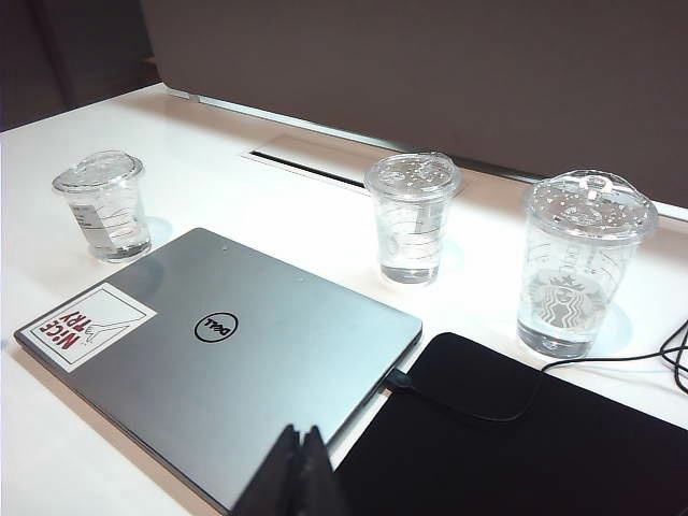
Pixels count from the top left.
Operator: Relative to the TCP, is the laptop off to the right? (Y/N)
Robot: N
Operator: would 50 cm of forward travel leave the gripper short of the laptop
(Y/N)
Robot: N
